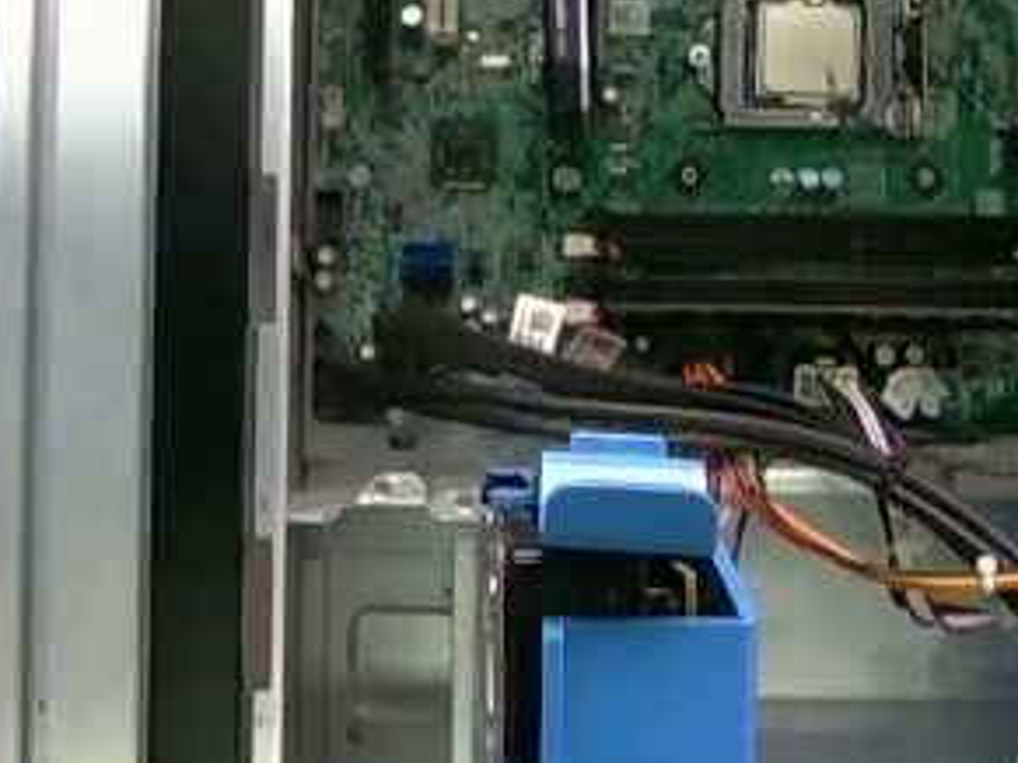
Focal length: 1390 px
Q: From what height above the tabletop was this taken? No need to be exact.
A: It's 0.45 meters up.
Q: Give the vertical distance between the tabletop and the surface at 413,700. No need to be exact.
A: It's 0.00 meters up.
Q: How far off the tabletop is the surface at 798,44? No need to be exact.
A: It's 0.02 meters up.
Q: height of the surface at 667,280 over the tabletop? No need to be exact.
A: It's 0.03 meters up.
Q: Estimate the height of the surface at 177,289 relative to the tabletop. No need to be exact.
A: Its height is 0.17 meters.
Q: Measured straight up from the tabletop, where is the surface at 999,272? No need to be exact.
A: It's 0.02 meters up.
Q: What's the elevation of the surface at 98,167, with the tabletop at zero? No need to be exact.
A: Its height is 0.00 meters.
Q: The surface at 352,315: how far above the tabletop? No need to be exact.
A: Its height is 0.02 meters.
